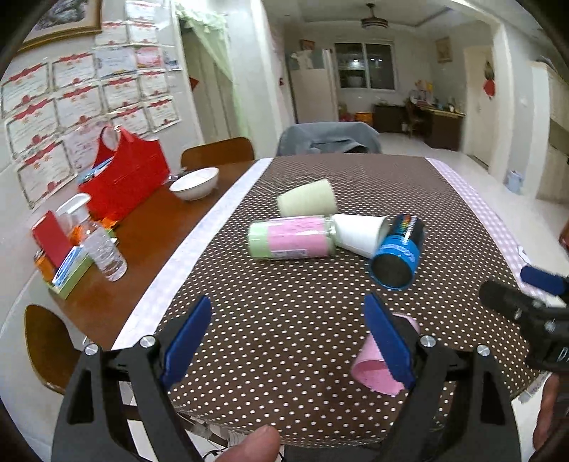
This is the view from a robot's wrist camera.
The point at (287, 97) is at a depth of 2755 mm.
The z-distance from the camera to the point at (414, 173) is 567 mm.
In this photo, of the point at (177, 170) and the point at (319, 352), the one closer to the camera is the point at (319, 352).
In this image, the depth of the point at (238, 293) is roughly 322 mm.
